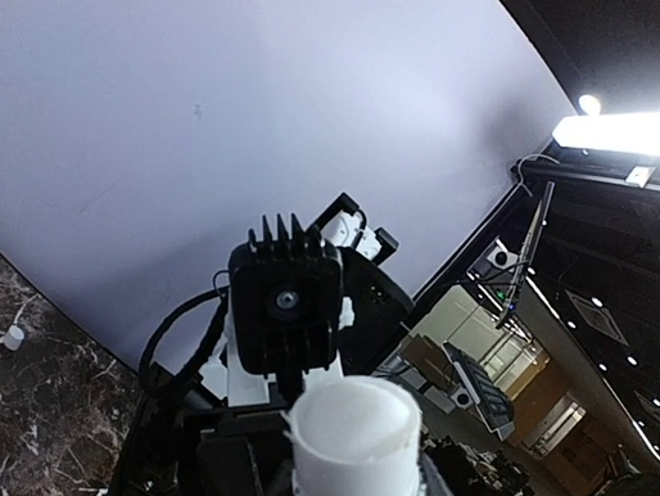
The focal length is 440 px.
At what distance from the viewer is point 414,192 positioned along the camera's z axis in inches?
29.79

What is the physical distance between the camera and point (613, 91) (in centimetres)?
206.3

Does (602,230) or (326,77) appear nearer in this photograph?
(326,77)

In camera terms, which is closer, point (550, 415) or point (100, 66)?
point (100, 66)

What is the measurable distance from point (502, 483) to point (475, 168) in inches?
127.38

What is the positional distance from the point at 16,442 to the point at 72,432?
0.090 meters

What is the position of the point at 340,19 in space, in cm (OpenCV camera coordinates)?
(1.6, -38.1, 67.2)

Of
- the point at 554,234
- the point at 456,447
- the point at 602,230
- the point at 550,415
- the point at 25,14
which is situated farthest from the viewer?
the point at 550,415

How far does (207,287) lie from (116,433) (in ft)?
0.974

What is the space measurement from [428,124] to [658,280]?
3769mm

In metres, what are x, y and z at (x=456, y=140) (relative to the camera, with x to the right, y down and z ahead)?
(0.225, -0.191, 0.749)

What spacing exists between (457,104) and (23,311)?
791mm

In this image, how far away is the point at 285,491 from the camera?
3.06 inches

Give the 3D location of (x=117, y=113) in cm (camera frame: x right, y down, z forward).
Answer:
(-35.1, -21.9, 64.6)

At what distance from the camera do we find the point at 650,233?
284.6 cm

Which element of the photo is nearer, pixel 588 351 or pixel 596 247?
pixel 596 247

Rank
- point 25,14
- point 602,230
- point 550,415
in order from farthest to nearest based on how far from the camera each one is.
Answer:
1. point 550,415
2. point 602,230
3. point 25,14

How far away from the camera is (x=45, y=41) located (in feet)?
1.947

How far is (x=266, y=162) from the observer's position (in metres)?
0.705

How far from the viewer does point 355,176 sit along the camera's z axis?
0.734 m

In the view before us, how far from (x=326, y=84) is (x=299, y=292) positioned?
0.610m

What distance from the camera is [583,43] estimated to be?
198.5cm

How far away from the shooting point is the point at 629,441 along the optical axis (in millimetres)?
4637
